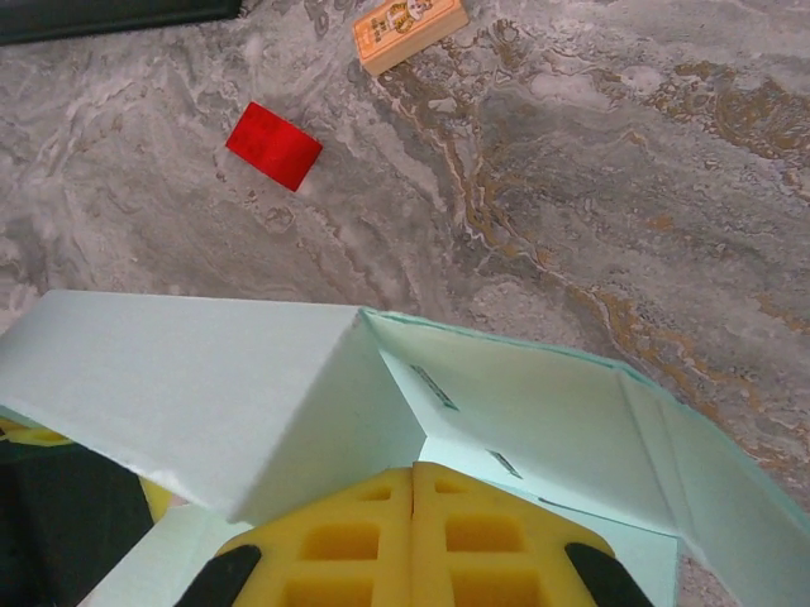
The width of the small red block @ column 274, row 146 is three centimetres.
In this image, the depth of the tan block @ column 409, row 29 is roughly twenty-six centimetres.
